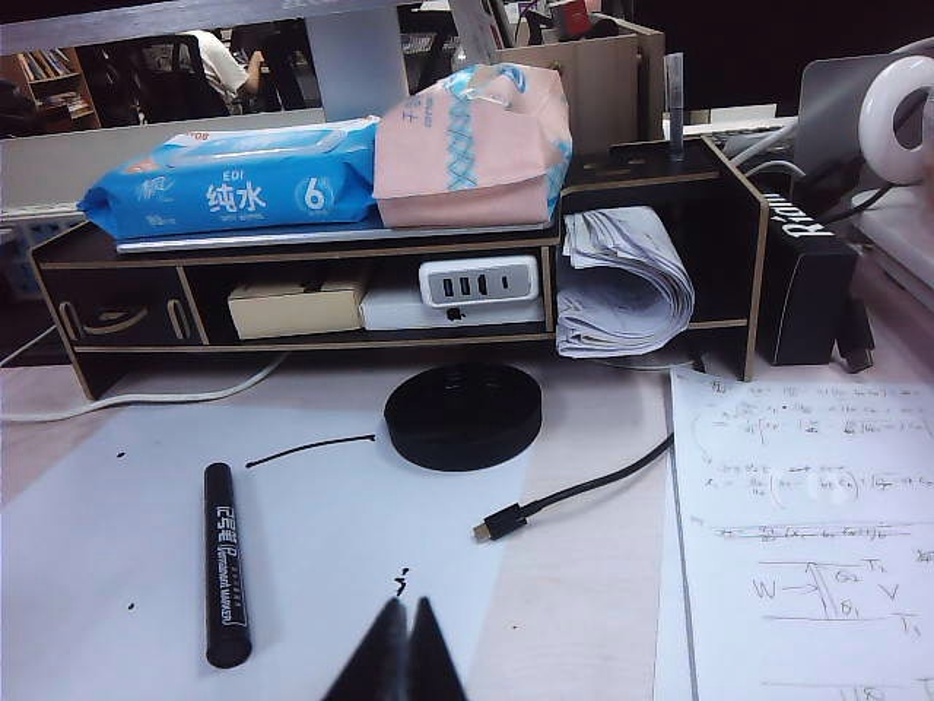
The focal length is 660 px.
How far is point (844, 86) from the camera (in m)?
0.584
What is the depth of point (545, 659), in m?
0.271
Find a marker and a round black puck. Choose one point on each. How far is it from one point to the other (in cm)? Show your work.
Marker: pixel (224, 562), depth ≈ 31.7 cm
Round black puck: pixel (463, 415), depth ≈ 41.8 cm
Offset across the image ≈ 12.7 cm
Depth offset = 41.8 - 31.7 = 10.1 cm
Total distance = √(offset across the image² + depth offset²) = √(12.7² + 10.1²) = 16.2 cm
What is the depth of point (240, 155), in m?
0.446
